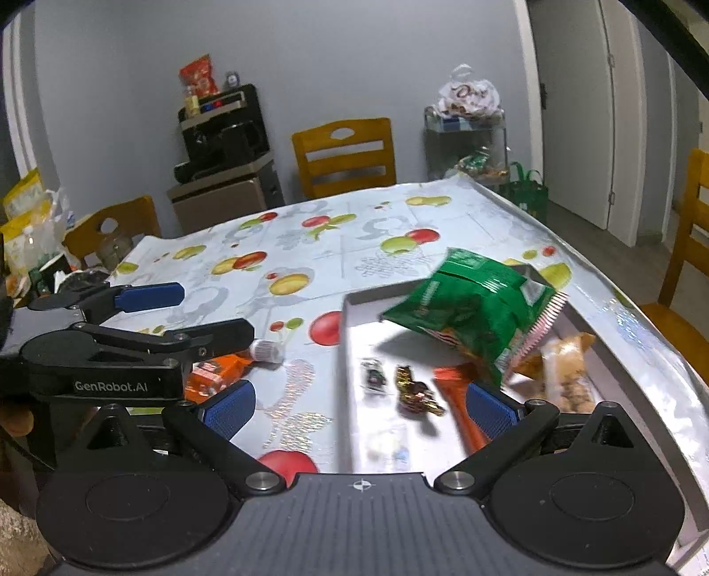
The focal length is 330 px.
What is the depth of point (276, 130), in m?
1.36
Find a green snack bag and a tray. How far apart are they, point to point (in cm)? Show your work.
Green snack bag: at (476, 305), depth ≈ 21.9 cm
Tray: at (424, 442), depth ≈ 20.9 cm
Difference in the image plane ≈ 10.1 cm
Depth difference = 21.9 − 20.9 = 1.0 cm
Distance = √(difference in the image plane² + depth difference²) = √(10.1² + 1.0²) = 10.1 cm
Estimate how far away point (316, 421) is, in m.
0.24
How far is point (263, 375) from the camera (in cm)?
29.5
